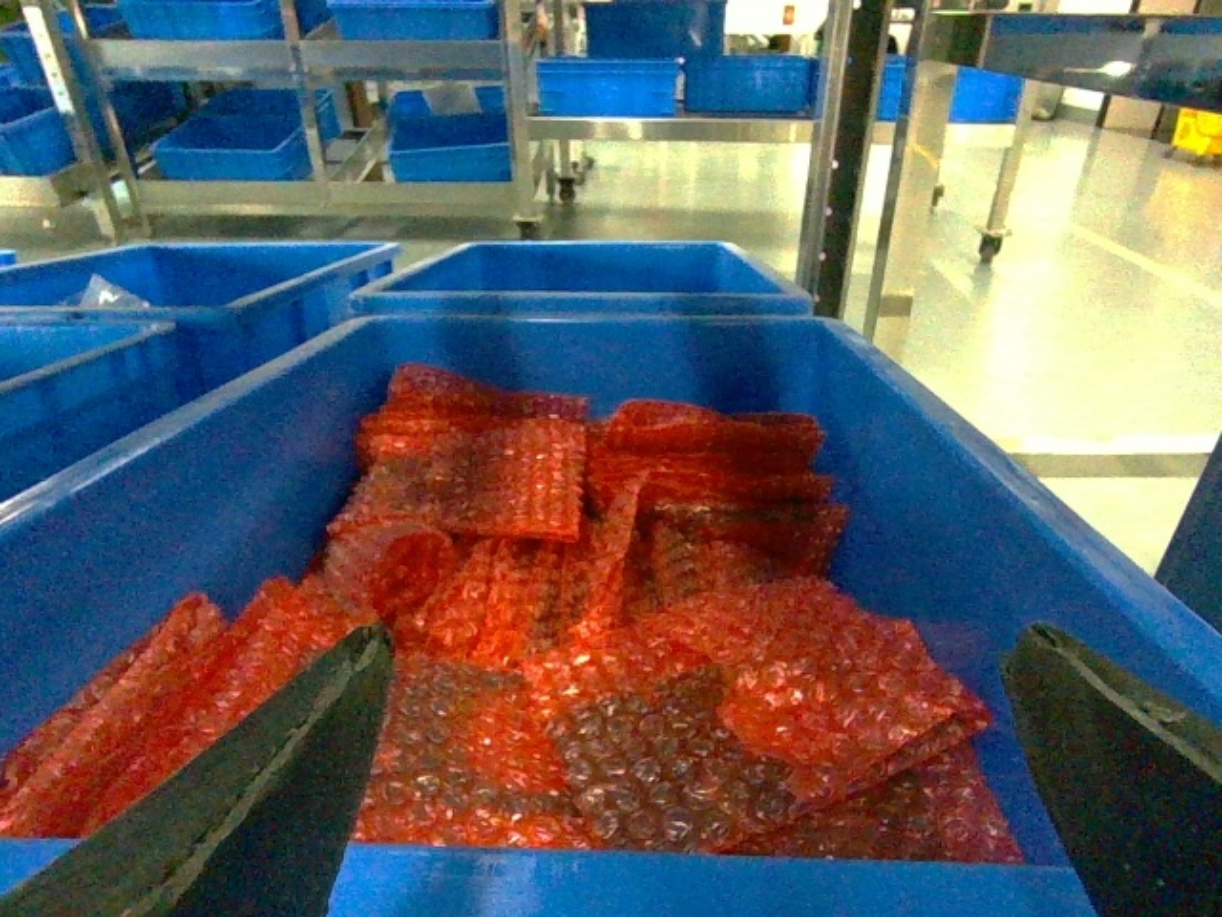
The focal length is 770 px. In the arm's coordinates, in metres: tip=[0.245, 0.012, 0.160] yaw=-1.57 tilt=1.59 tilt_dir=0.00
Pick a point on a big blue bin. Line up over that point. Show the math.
Big blue bin: pixel (96, 526)
Spot straight below the gripper: (678, 878)
Gap right in the picture ~ -0.204 m
Gap up in the picture ~ 0.151 m
Picture right, in the arm's axes = (cos(yaw), sin(yaw)) = (cos(-1.57), sin(-1.57)) = (0.001, -1.000)
Picture up, in the arm's axes = (-sin(yaw), cos(yaw)) = (1.000, 0.001)
Move = gap right * picture right + gap up * picture up = -0.204 * (0.001, -1.000) + 0.151 * (1.000, 0.001) = (0.151, 0.204) m
New position = tip + move = (0.245, 0.012) + (0.151, 0.204) = (0.396, 0.216) m
Length of the move = sqrt(0.151**2 + 0.204**2) = 0.254 m
Already lined up (within 0.02 m)? 0.254 >= 0.02, so no
